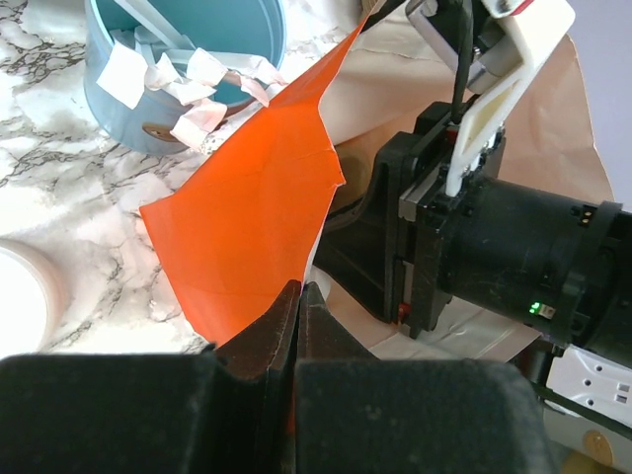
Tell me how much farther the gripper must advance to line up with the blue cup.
19.4 centimetres
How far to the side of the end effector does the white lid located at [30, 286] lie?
18.3 centimetres left
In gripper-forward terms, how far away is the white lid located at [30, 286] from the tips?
5.7 centimetres
